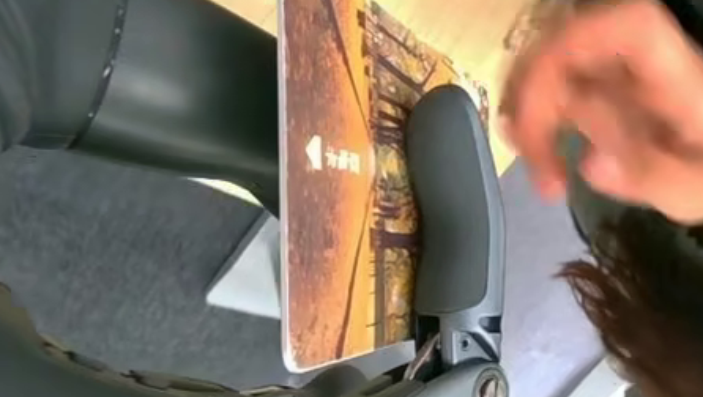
1. Of the two, the point at [76, 167] and the point at [248, 2], which is closest to the camera?
In this photo, of the point at [76, 167] and the point at [248, 2], the one closer to the camera is the point at [248, 2].
2. Is the point at [264, 296] more distant from the camera than 1 m? Return a boolean.
True
3. What is the true 3D distance from the point at [264, 296] to the point at [76, 167] in meters?
The distance from the point at [264, 296] to the point at [76, 167] is 0.55 m.
4. Find the real distance, not the image one, between the point at [257, 319] and the point at [248, 2]. [meters]
The distance separating the point at [257, 319] and the point at [248, 2] is roughly 1.45 m.
5. Need depth of the point at [257, 319] from the camera. [meters]
Seen from the camera, the point at [257, 319] lies at a depth of 1.84 m.
